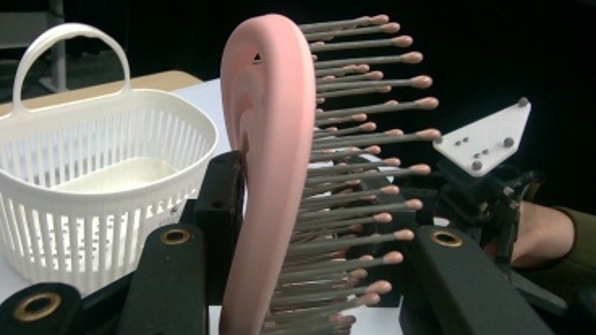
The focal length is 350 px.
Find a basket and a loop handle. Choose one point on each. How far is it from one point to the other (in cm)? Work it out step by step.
Basket: at (91, 162), depth ≈ 30.5 cm
Loop handle: at (65, 31), depth ≈ 23.1 cm
Gap in the image plane ≈ 8.9 cm
Depth gap = 30.5 − 23.1 = 7.4 cm
Distance = √(gap in the image plane² + depth gap²) = √(8.9² + 7.4²) = 11.6 cm
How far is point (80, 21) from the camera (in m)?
2.016
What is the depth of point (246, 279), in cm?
6.2
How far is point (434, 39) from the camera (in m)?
1.154
